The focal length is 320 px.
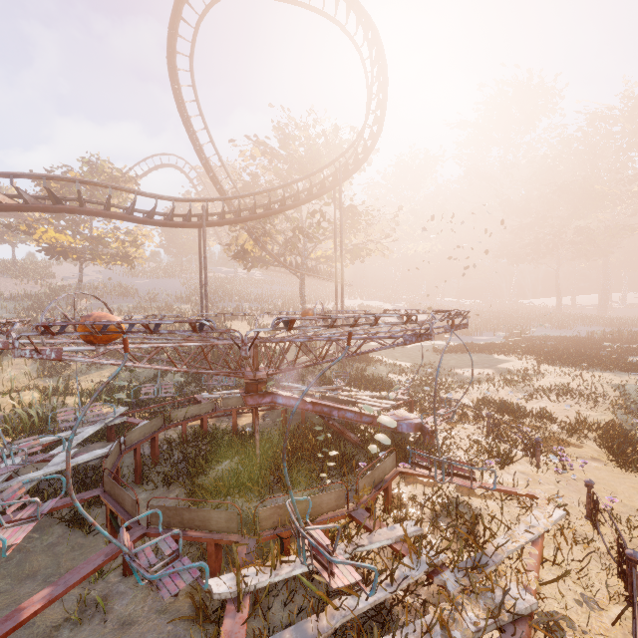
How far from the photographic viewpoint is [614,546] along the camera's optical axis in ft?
17.7

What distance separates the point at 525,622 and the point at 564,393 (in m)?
12.3

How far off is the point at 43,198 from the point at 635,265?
3856 inches

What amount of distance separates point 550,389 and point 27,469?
61.1 ft

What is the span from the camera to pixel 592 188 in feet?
154

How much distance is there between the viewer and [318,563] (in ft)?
11.0

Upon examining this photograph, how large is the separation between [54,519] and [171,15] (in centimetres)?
2486

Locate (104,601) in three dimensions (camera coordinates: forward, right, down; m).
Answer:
(4.97, -3.35, 4.40)

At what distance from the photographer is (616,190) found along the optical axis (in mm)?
45000

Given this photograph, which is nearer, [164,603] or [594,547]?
[164,603]

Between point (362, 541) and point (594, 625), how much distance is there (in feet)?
9.82

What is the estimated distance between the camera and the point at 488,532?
5.80 metres

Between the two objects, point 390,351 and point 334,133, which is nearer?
point 390,351

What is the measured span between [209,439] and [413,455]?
715cm

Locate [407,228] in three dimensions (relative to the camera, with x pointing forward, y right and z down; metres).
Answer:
(51.19, 14.16, -14.48)

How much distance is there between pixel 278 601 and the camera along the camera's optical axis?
14.9 ft

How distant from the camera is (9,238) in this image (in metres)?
43.6

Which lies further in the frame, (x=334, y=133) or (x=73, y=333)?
(x=334, y=133)

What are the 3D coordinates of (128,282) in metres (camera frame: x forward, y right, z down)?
(52.81, -31.60, -6.02)

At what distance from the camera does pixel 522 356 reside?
1939 centimetres

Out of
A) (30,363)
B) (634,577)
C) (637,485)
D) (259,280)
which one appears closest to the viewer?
(634,577)

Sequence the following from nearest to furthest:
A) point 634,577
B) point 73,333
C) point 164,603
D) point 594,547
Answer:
point 73,333 → point 634,577 → point 164,603 → point 594,547

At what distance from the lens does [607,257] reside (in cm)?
5431
